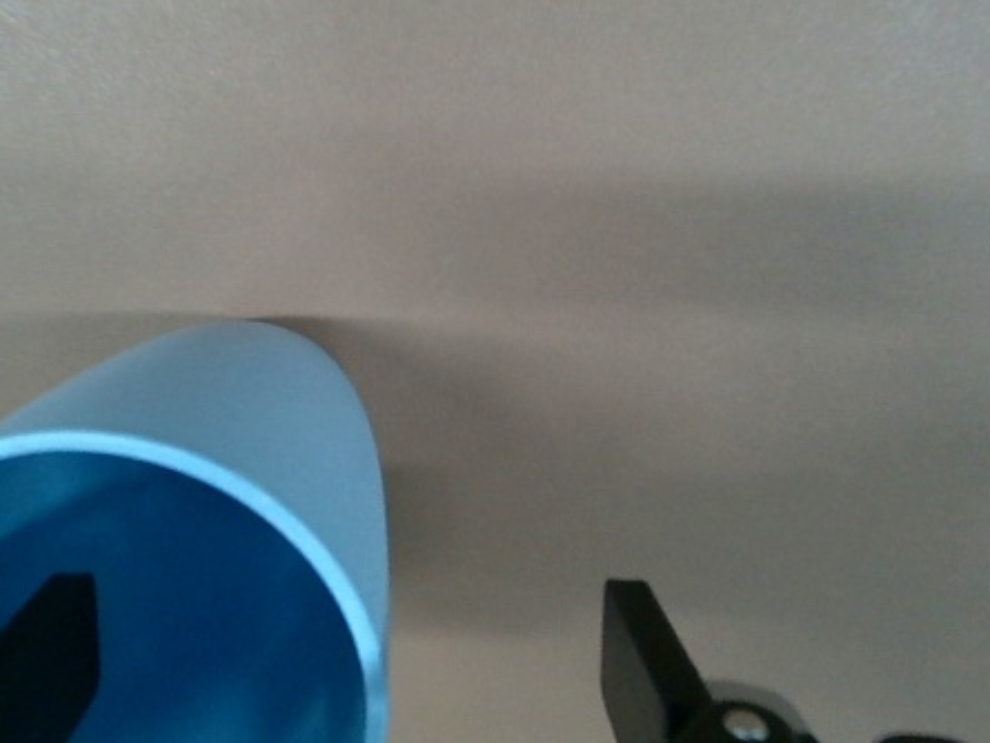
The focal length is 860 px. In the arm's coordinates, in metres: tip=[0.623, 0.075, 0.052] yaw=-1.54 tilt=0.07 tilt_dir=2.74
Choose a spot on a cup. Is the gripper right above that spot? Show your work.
Cup: pixel (123, 608)
Spot straight below the gripper: (358, 599)
Error right in the picture ≈ -0.050 m
Error up in the picture ≈ -0.008 m
Picture right, in the arm's axes = (cos(yaw), sin(yaw)) = (cos(-1.54), sin(-1.54)) = (0.031, -1.000)
Picture up, in the arm's axes = (-sin(yaw), cos(yaw)) = (1.000, 0.031)
Move = error right × picture right + error up × picture up = -0.050 × (0.031, -1.000) + (-0.008) × (1.000, 0.031) = (-0.010, 0.050) m
New position = tip + move = (0.623, 0.075) + (-0.010, 0.050) = (0.613, 0.125) m
Length of the move = √((-0.010)² + 0.050²) = 0.051 m
Lined up (within 0.02 m)? 0.051 ≥ 0.02, so no
